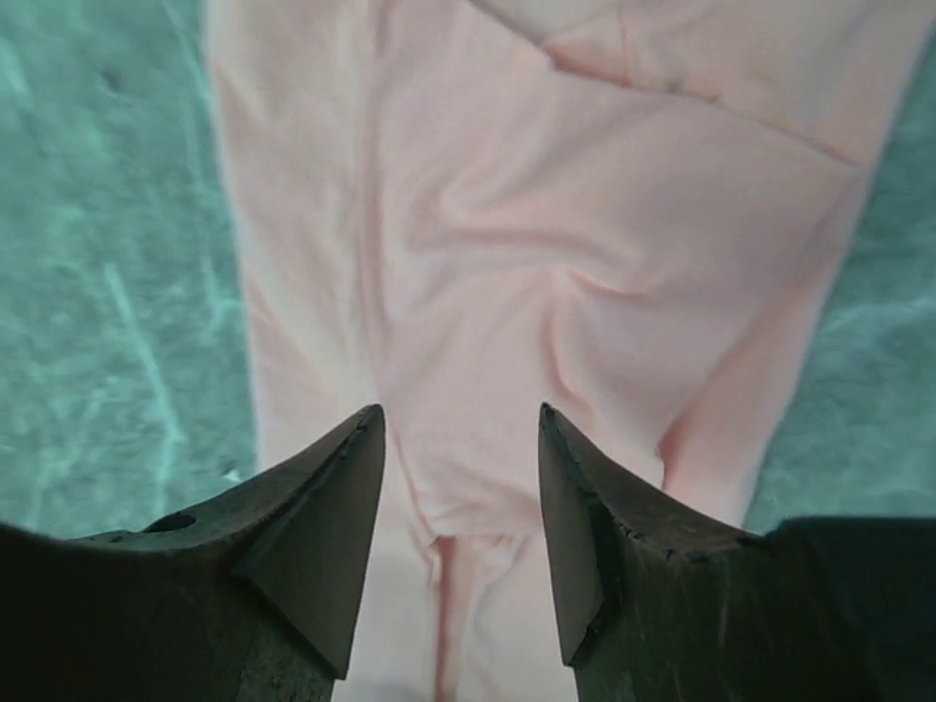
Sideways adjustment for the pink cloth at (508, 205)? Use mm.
right by 15 millimeters

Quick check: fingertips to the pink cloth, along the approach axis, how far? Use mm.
103 millimeters

